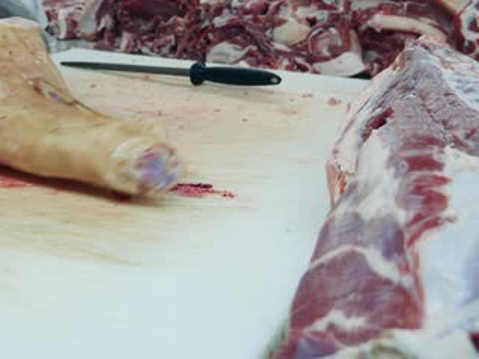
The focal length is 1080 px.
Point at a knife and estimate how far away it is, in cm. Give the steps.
Pixel: (192, 73)
Edges: (61, 64), (280, 79)
Size in the image = √((280 - 61)² + (79 - 64)²) = 220 px
Actual size ≈ 30.0 cm
Depth = focal length · actual size / size in the image = 1080 · 30.0 / 220 = 147.3 cm
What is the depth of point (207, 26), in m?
1.832
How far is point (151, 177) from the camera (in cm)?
104.7
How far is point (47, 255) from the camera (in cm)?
96.9
